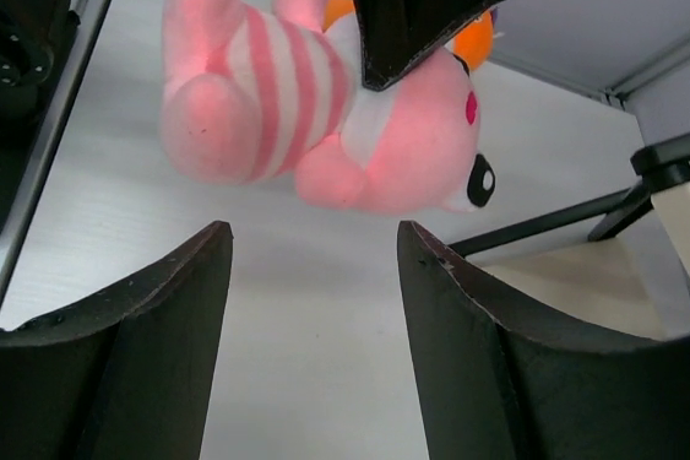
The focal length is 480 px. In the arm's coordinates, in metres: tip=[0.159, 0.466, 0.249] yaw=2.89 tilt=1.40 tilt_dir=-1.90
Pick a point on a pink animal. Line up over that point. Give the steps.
Pink animal: at (267, 101)
Where the gripper would land: (180, 346)
Gap right in the image ≈ -0.010 m (as if seen from straight overhead; perspective puts the point's pixel right of the landing spot)
Gap up in the image ≈ 0.067 m
Image right, in the arm's axes = (cos(yaw), sin(yaw)) = (cos(2.89), sin(2.89)) = (-0.969, 0.249)
Image up, in the arm's axes = (-sin(yaw), cos(yaw)) = (-0.249, -0.969)
Move = gap right · image right + gap up · image up = -0.010 · (-0.969, 0.249) + 0.067 · (-0.249, -0.969) = (-0.007, -0.067) m
Goal = tip + move = (0.159, 0.466) + (-0.007, -0.067) = (0.152, 0.399) m
Distance to move = √((-0.007)² + (-0.067)²) = 0.067 m
Lined up before the move (within 0.02 m)? 0.067 ≥ 0.02, so no
